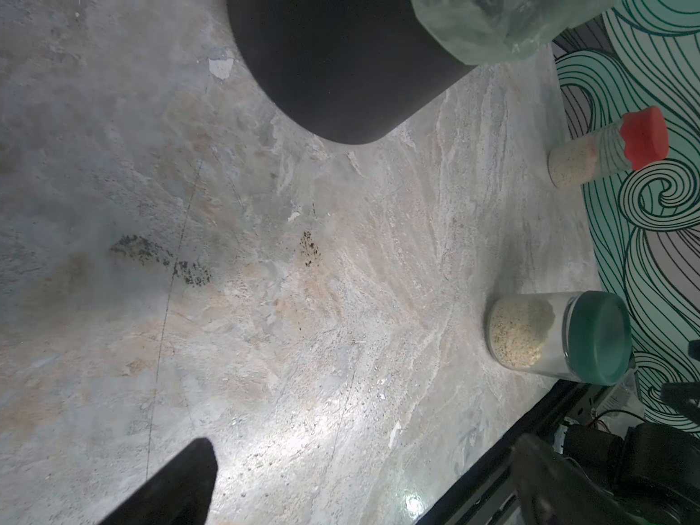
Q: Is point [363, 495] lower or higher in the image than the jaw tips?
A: lower
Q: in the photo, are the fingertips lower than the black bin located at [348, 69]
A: yes
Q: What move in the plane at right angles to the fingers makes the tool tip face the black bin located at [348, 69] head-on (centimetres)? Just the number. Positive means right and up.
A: -1.0, 11.1
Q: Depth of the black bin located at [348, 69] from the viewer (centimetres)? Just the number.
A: 19.5
